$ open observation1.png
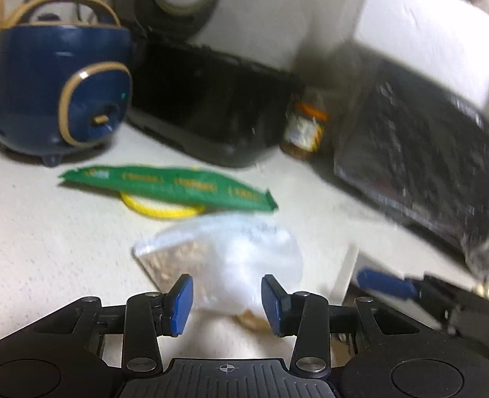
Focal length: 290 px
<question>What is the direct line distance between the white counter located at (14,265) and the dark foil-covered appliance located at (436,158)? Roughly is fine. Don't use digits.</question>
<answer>five hundred ninety-four millimetres</answer>
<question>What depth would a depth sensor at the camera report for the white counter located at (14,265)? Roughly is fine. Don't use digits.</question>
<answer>one hundred eighty-one millimetres</answer>
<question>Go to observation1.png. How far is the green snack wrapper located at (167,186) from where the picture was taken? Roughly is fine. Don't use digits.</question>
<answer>two hundred ninety-nine millimetres</answer>
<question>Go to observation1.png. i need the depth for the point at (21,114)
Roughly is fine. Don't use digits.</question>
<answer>two hundred forty-four millimetres</answer>
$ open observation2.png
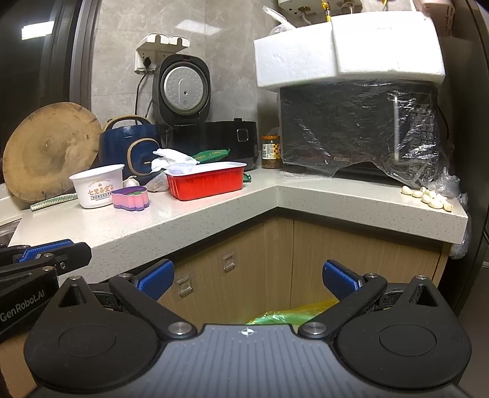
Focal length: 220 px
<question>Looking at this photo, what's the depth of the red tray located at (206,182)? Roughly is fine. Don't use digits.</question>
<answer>four hundred fifty-five millimetres</answer>
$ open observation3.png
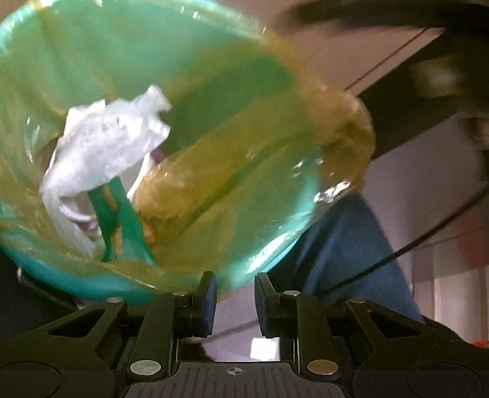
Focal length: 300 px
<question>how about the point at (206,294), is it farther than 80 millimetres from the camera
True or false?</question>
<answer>true</answer>
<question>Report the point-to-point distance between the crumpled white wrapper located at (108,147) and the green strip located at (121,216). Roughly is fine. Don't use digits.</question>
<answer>sixty-five millimetres</answer>
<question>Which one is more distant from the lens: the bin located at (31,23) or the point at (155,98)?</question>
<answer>the point at (155,98)</answer>
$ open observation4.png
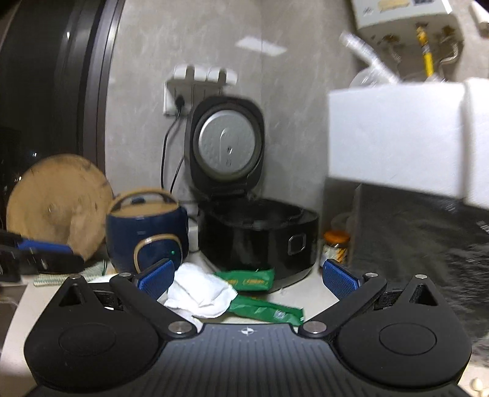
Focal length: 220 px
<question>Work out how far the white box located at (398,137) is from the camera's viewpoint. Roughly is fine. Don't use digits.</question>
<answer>two hundred eighty-nine millimetres</answer>
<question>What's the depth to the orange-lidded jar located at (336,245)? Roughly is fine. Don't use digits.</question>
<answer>five hundred thirty-two millimetres</answer>
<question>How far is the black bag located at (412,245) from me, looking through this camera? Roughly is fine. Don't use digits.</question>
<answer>three hundred seven millimetres</answer>
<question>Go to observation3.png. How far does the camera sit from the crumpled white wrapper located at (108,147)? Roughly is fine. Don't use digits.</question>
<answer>two hundred fifty-two millimetres</answer>
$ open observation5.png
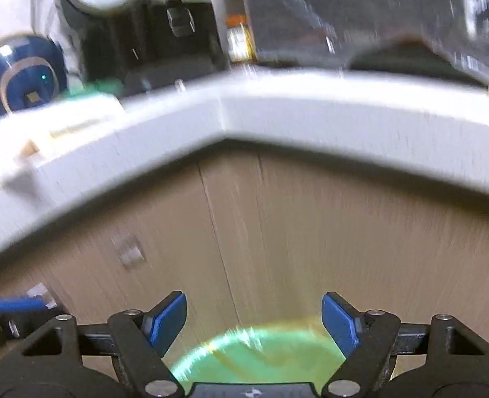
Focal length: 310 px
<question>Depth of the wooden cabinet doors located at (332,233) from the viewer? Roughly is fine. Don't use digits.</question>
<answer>three hundred thirty-five millimetres</answer>
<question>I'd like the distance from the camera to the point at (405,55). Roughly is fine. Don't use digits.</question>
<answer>three hundred seventeen millimetres</answer>
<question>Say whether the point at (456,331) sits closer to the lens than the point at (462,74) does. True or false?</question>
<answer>true</answer>
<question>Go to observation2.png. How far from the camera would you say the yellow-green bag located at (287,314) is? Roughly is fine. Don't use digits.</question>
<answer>five hundred fifty-nine millimetres</answer>
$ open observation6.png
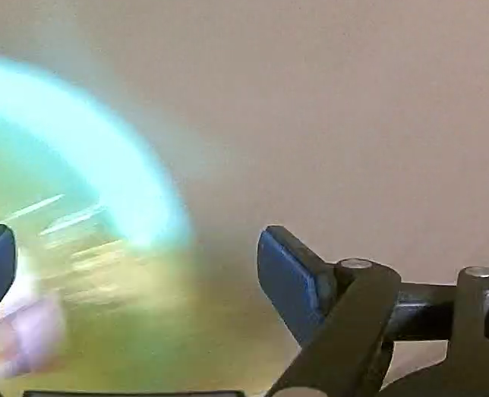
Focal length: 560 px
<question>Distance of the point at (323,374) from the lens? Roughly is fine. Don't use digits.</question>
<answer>sixty-nine millimetres</answer>
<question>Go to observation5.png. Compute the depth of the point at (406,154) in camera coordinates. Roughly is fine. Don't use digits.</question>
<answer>two hundred eighteen millimetres</answer>
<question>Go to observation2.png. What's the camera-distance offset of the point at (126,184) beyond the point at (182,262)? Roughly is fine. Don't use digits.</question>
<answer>one hundred seventy-five millimetres</answer>
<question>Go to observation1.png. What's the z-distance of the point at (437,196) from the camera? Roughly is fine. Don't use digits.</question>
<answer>four hundred thirty-eight millimetres</answer>
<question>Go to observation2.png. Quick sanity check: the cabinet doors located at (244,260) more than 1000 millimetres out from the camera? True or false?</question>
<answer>false</answer>
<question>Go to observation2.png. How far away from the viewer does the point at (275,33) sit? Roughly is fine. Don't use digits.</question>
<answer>five hundred fifty-three millimetres</answer>
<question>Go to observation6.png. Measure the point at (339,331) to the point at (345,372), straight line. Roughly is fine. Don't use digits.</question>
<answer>ten millimetres</answer>
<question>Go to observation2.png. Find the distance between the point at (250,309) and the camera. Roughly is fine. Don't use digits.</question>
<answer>five hundred forty-nine millimetres</answer>
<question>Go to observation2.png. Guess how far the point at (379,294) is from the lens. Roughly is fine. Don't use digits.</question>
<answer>seventy-five millimetres</answer>
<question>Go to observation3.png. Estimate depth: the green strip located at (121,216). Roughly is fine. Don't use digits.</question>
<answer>two hundred forty-two millimetres</answer>
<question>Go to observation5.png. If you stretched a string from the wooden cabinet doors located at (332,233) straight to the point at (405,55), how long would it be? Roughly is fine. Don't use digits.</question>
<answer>two hundred thirty-nine millimetres</answer>
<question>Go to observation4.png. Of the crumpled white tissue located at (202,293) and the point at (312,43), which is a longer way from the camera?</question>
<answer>the point at (312,43)</answer>
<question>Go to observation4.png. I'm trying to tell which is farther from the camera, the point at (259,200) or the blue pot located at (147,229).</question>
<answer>the point at (259,200)</answer>
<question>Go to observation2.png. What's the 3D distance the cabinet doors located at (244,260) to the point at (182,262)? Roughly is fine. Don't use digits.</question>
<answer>one hundred sixty-seven millimetres</answer>
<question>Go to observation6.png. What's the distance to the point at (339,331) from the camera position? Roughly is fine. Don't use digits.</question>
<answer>seventy-nine millimetres</answer>
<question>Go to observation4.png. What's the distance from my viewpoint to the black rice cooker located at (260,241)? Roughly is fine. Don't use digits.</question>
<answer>four hundred fifty-four millimetres</answer>
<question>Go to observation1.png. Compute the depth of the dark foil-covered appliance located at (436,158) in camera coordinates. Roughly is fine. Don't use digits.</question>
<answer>four hundred nineteen millimetres</answer>
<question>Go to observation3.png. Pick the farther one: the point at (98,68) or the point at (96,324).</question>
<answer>the point at (98,68)</answer>
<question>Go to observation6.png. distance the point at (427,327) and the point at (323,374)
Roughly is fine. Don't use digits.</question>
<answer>thirty-three millimetres</answer>
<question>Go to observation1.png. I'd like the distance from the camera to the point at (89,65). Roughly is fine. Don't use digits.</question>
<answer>two hundred fifty-nine millimetres</answer>
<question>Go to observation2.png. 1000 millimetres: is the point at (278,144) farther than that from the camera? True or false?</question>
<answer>false</answer>
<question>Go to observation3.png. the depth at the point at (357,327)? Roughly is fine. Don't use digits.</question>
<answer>seventy-six millimetres</answer>
